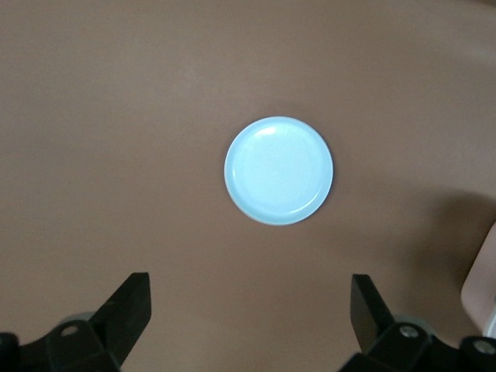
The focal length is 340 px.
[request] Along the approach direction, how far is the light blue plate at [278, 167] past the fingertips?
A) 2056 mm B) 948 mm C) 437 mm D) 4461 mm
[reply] C)
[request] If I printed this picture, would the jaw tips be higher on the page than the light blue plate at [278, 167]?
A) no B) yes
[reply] A)
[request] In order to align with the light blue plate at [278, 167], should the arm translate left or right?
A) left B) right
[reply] B)
